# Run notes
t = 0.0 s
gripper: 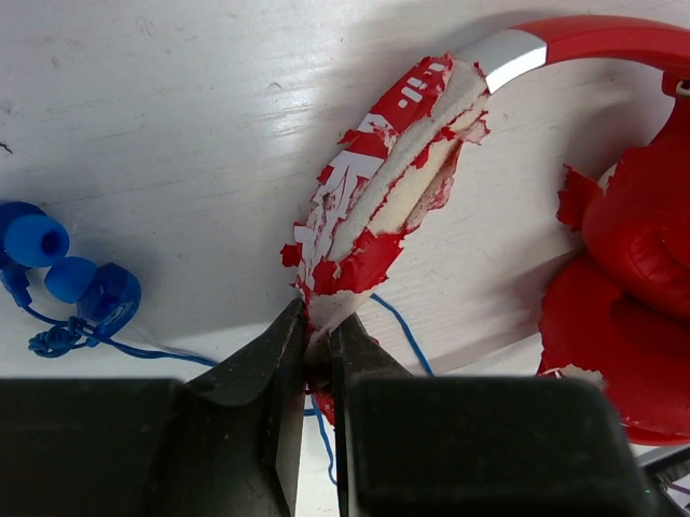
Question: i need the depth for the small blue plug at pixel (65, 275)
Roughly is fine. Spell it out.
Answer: Ten centimetres

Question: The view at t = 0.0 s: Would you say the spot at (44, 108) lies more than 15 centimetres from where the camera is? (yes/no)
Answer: No

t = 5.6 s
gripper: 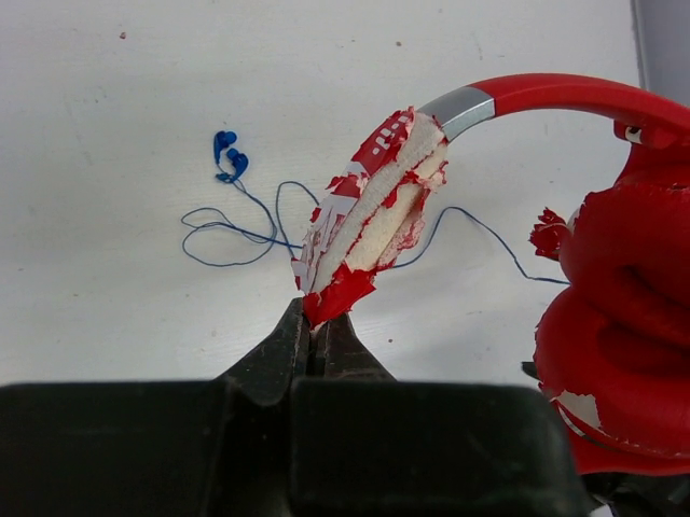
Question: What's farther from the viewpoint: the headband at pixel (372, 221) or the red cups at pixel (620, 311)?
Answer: The red cups

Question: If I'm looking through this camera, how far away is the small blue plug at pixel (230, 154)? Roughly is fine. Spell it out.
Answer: Forty-one centimetres

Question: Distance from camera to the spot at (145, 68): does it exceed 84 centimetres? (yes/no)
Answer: No

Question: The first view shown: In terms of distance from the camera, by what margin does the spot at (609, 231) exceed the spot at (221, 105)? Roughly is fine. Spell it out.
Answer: Four centimetres

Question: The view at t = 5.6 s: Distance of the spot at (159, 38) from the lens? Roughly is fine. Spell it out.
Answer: Thirty-nine centimetres

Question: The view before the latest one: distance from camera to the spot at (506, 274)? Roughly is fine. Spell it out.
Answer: Eighteen centimetres

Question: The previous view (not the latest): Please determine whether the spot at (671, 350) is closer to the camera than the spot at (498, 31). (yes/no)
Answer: No

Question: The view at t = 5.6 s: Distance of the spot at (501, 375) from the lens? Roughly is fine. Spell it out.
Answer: Fifty-three centimetres

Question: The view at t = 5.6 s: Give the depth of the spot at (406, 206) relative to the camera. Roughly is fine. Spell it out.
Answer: Eleven centimetres

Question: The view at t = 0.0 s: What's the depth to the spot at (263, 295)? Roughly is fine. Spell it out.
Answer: Fourteen centimetres

